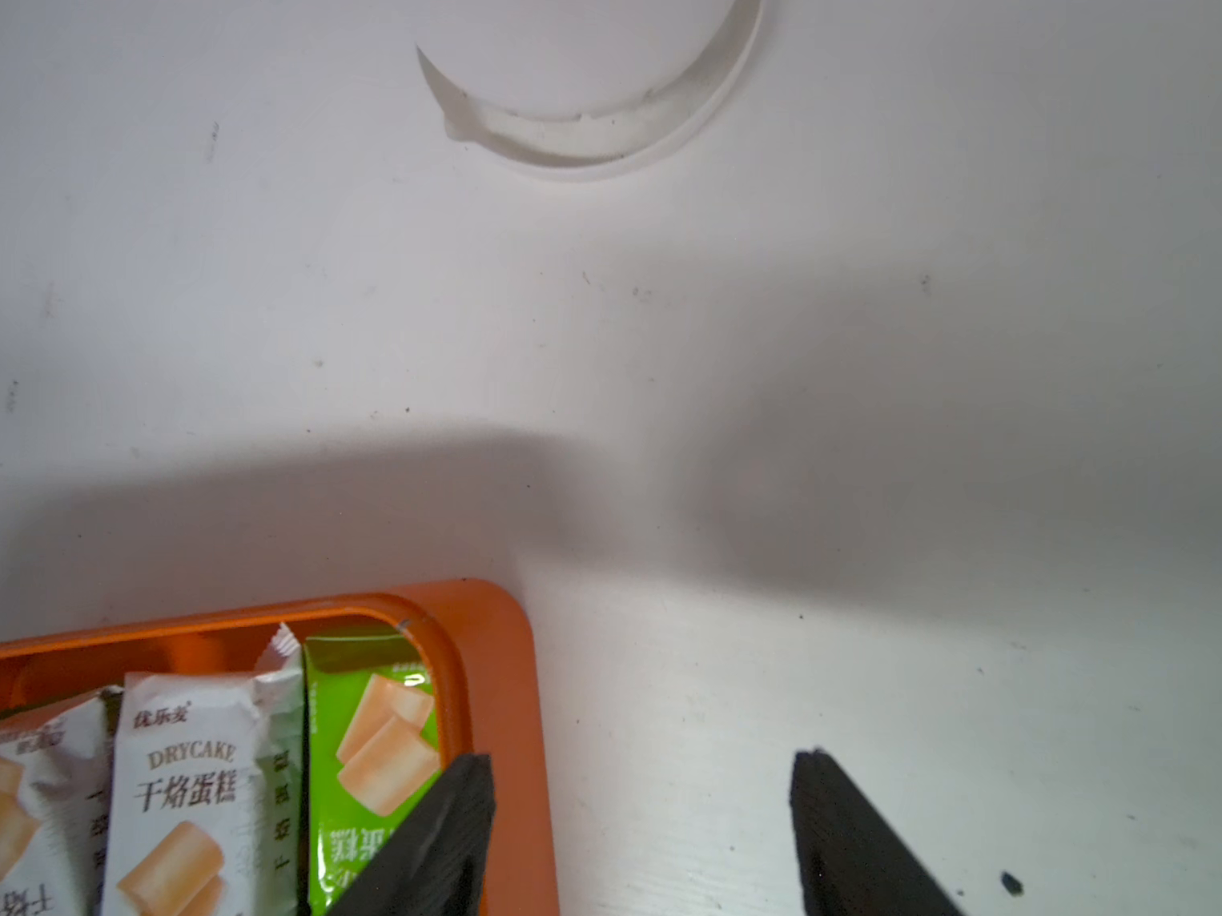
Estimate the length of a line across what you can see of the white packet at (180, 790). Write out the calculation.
Actual span ≈ 4.5 cm
Edge pixels: (113, 788), (301, 796)
Span in pixels = √((301 − 113)² + (796 − 788)²) = 188 px
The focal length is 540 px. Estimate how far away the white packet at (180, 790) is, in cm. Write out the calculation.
Depth = focal length × actual span ÷ span in pixels = 540 × 4.5 ÷ 188 = 12.9 cm
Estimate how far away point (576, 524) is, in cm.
17.3
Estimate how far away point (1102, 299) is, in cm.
16.8
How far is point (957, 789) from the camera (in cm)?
15.4
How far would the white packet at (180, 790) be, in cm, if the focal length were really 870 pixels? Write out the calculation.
Depth = focal length × actual span ÷ span in pixels = 870 × 4.5 ÷ 188 = 20.8 cm
